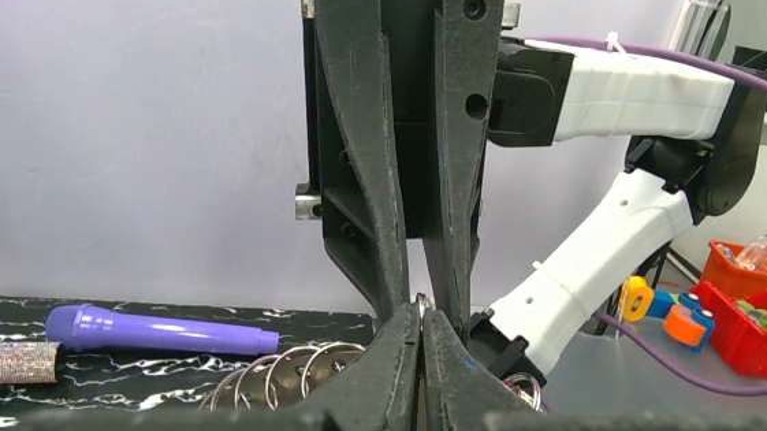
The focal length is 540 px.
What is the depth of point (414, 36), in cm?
18.5
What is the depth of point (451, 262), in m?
0.16
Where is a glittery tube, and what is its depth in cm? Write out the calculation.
Pixel: (25, 361)
Edge pixels: (30, 342), (30, 382)
Span in pixels = 382 - 342 = 40 px
Physical span ≈ 3.7 cm
Depth = focal length * physical span / span in pixels = 540 * 3.7 / 40 = 50.0 cm
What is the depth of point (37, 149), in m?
0.58
